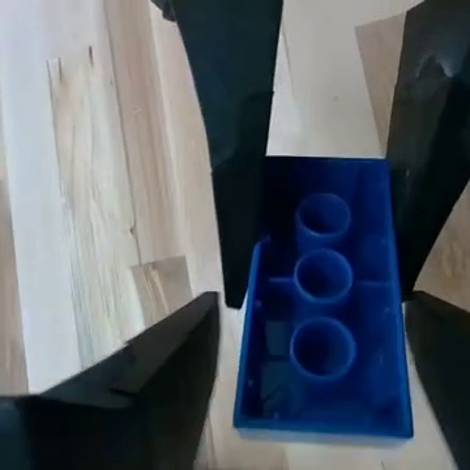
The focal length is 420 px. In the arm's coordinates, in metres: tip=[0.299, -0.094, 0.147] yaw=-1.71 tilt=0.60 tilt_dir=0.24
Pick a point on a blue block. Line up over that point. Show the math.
Blue block: pixel (321, 313)
Spot straight below the gripper: (311, 312)
Error right in the image ≈ 0.005 m
Error up in the image ≈ -0.001 m
Image right, in the arm's axes = (cos(yaw), sin(yaw)) = (cos(-1.71), sin(-1.71)) = (-0.139, -0.990)
Image up, in the arm's axes = (-sin(yaw), cos(yaw)) = (0.990, -0.139)
Move = error right × image right + error up × image up = 0.005 × (-0.139, -0.990) + (-0.001) × (0.990, -0.139) = (-0.002, -0.005) m
New position = tip + move = (0.299, -0.094) + (-0.002, -0.005) = (0.297, -0.099) m
Length of the move = √((-0.002)² + (-0.005)²) = 0.005 m
Lined up before moving (within 0.02 m)? 0.005 < 0.02, so yes
